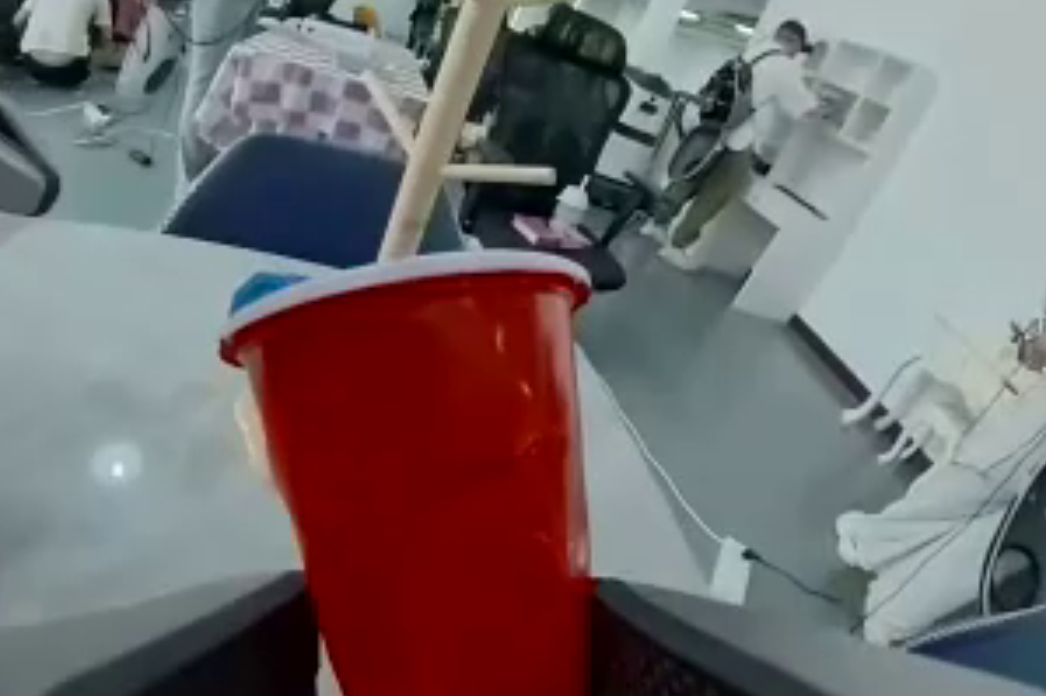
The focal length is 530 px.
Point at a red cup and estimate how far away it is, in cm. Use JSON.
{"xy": [432, 627], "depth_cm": 8.0}
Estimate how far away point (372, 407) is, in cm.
7.7
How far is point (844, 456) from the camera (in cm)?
217.8
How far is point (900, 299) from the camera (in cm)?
262.3
